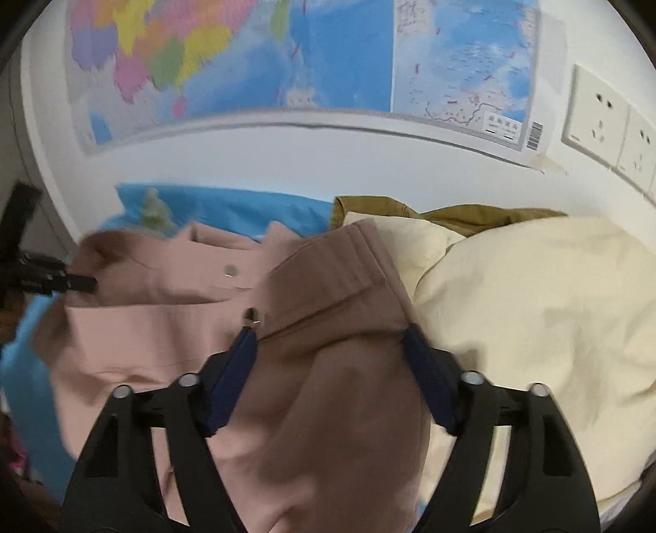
**What distance separates the spot at x=180, y=222 from the camera, in centimetres? A rough figure will do.**
38

**How far is the spot at x=268, y=128 from me, looking through this camera, in centimetres? A rough figure will do.**
26

**If I'm looking through this camera, how far away is the spot at x=207, y=398, in centimetres? A rough figure will do.**
7

